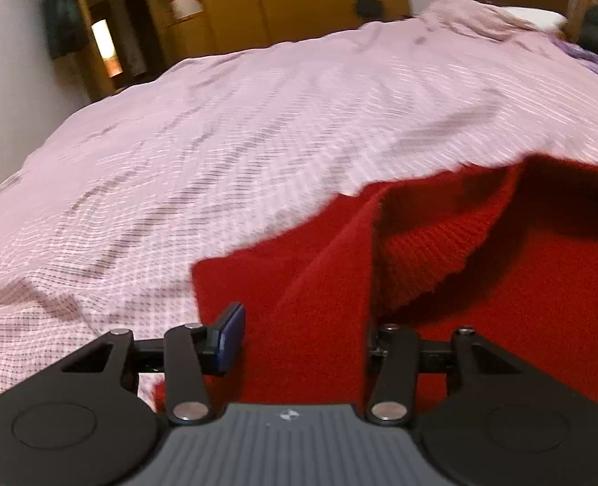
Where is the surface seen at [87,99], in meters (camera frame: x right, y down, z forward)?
(-2.108, -1.422, 2.643)

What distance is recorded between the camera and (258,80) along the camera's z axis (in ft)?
2.405

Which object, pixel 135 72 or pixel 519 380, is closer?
pixel 519 380

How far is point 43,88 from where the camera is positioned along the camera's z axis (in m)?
1.928

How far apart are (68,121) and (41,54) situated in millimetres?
1830

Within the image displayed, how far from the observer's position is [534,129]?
13.94 inches

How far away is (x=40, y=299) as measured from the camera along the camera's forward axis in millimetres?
260

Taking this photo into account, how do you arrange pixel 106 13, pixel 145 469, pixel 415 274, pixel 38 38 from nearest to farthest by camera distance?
pixel 145 469, pixel 415 274, pixel 38 38, pixel 106 13

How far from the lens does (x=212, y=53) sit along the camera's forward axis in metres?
2.273

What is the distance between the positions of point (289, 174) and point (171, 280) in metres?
0.174

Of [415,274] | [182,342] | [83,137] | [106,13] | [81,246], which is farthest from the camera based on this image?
[106,13]

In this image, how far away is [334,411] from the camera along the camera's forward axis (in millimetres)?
62

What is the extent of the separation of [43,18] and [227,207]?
10.365 feet

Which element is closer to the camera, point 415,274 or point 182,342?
point 182,342

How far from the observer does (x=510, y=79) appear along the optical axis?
498mm

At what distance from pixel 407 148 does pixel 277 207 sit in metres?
0.163

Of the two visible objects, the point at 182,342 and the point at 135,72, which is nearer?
the point at 182,342

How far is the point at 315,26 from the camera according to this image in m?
2.198

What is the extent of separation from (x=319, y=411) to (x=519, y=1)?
1.757 meters

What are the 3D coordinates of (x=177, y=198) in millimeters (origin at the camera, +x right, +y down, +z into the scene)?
(-137, -49, 359)

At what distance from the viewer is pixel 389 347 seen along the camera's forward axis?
0.300 feet

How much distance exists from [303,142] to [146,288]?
26.8 cm

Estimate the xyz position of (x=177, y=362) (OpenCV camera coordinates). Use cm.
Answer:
(-3.1, 3.1, 7.9)
